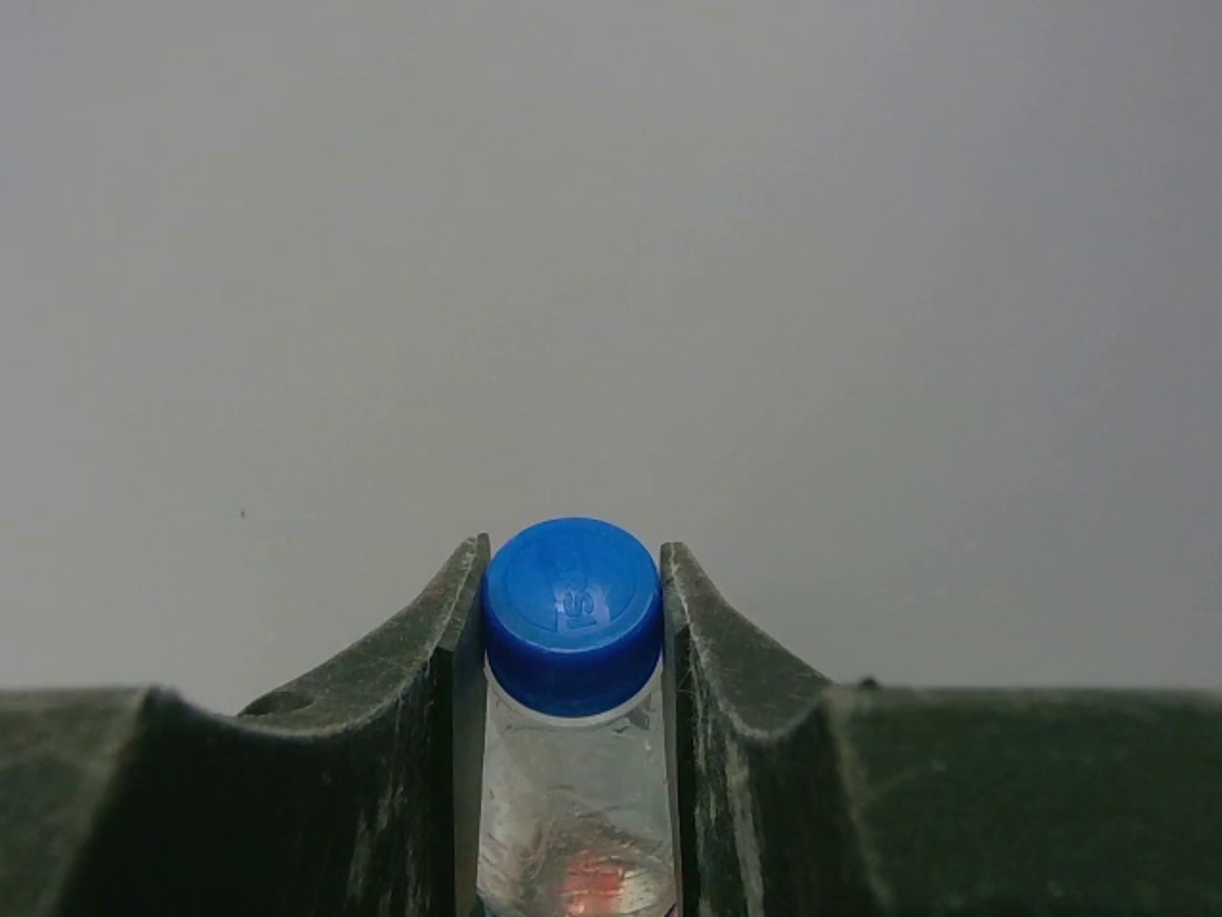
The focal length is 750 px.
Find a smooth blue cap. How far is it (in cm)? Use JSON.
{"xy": [569, 583], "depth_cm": 13.4}
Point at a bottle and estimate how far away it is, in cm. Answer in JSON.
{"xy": [587, 677], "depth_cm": 13.1}
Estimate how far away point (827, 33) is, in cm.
39.2
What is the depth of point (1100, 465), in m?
0.43
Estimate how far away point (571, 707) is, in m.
0.14
